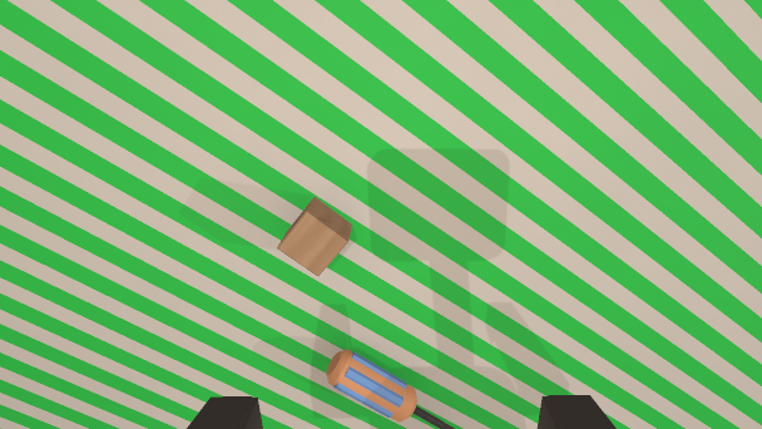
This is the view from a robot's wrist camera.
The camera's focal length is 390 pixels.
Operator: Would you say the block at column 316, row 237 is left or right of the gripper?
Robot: Left
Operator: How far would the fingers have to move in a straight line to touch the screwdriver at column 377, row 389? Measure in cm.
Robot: 10.7 centimeters
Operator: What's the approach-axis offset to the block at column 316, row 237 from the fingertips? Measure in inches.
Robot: 3.0 inches
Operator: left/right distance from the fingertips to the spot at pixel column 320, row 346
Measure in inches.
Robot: 1.6 inches to the left
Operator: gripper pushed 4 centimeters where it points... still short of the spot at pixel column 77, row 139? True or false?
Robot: True
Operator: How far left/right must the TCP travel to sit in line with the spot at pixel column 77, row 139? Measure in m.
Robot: 0.131 meters to the left
